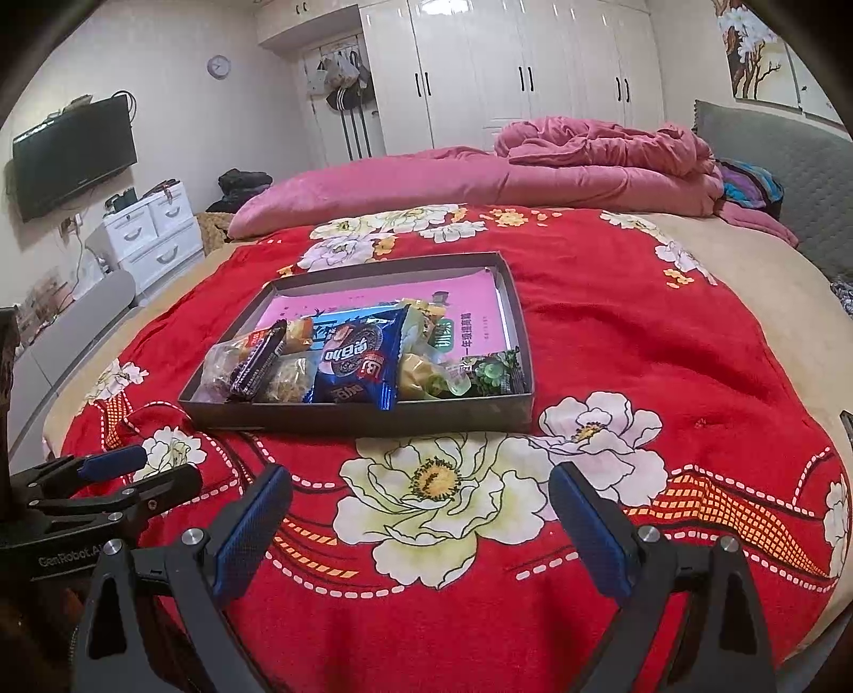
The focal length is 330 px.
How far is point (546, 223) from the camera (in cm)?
47.5
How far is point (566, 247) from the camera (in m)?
0.388
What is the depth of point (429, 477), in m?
0.193
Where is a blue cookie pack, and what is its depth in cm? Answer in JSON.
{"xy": [360, 359], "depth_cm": 20.6}
